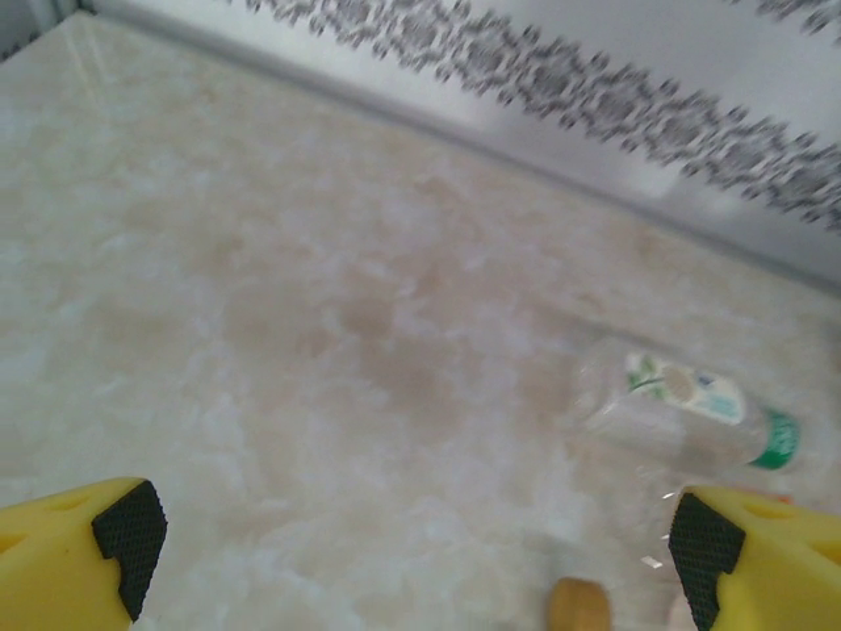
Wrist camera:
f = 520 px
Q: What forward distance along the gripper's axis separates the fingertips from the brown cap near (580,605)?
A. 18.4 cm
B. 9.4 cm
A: B.
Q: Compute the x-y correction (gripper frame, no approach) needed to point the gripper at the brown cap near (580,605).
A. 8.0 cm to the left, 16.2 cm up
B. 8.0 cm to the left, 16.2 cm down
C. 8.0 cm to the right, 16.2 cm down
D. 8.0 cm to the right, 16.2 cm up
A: C.
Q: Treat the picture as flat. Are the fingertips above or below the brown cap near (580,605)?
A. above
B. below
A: A.
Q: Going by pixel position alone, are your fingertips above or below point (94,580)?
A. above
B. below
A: A.
